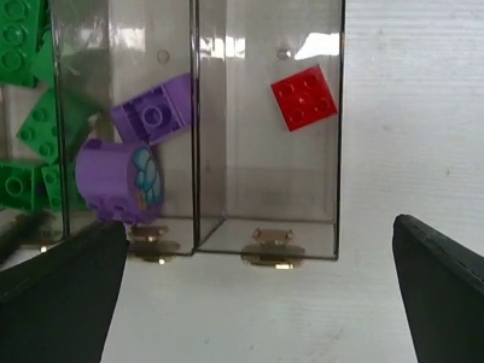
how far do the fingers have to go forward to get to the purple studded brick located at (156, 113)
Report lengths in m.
0.136 meters.
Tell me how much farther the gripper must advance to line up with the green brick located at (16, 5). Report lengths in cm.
18.8 centimeters.
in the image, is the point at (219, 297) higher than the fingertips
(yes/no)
No.
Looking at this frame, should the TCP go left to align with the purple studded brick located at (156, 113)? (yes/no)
Yes.
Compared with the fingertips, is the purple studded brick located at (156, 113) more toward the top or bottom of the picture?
Top.
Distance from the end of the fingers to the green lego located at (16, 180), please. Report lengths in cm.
24.1 centimeters.
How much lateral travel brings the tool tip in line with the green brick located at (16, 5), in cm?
Left by 15.7 centimeters.
